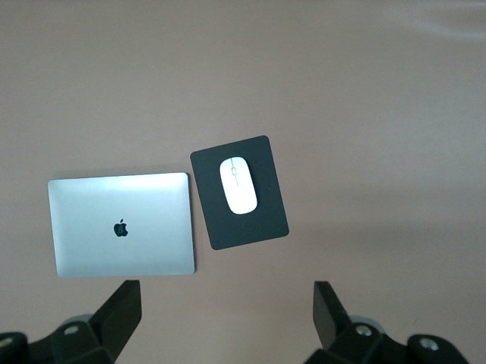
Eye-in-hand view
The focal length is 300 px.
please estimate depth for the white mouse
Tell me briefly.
Depth: 0.582 metres.

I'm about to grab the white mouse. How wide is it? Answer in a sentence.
That'd be about 0.056 metres.

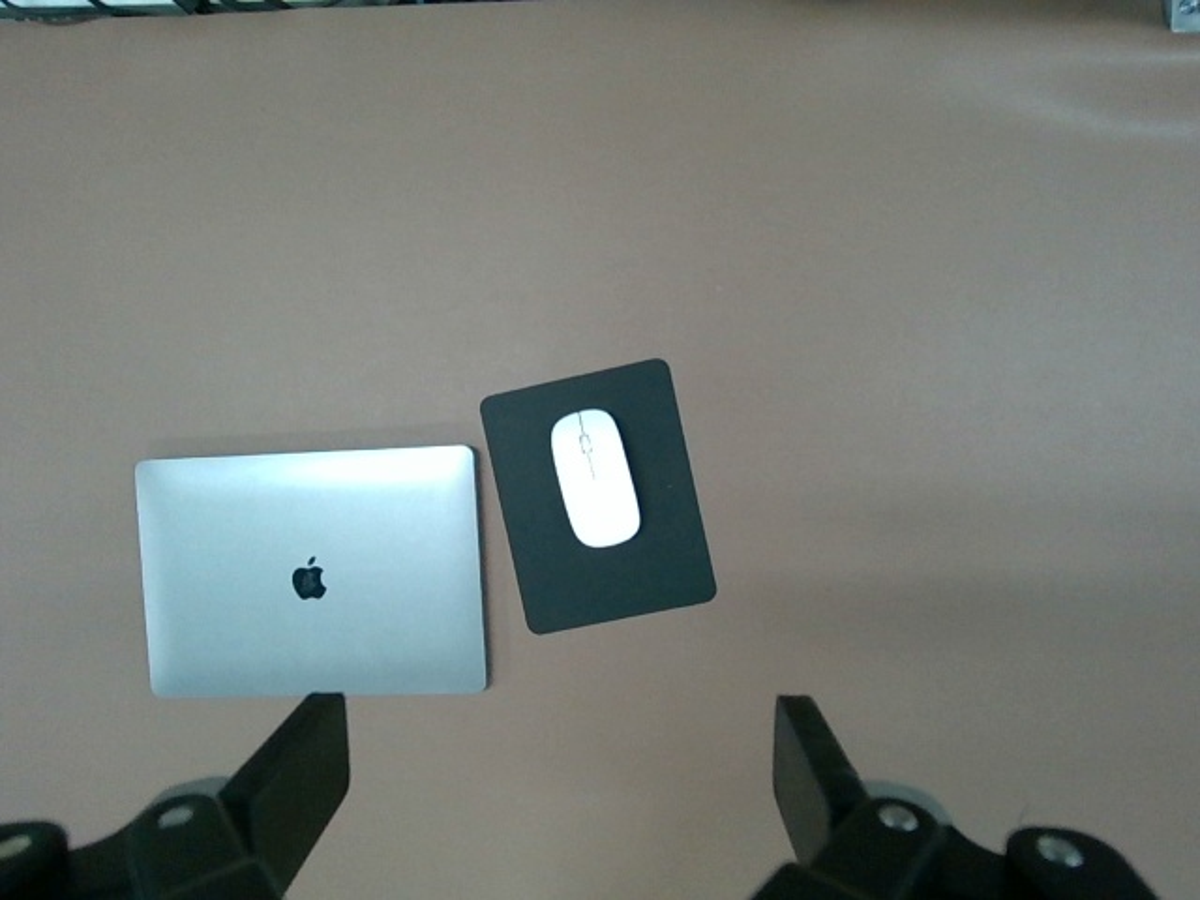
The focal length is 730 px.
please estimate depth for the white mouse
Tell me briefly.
Depth: 0.600 metres.

